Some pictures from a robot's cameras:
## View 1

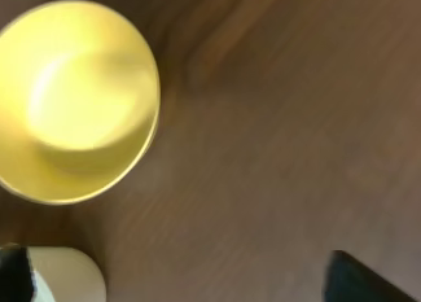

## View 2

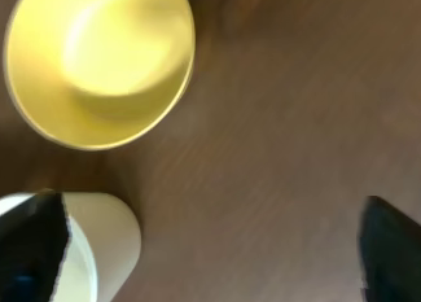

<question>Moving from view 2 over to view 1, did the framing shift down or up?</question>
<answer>up</answer>
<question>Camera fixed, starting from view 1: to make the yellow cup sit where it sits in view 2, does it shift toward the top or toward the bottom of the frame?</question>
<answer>toward the top</answer>
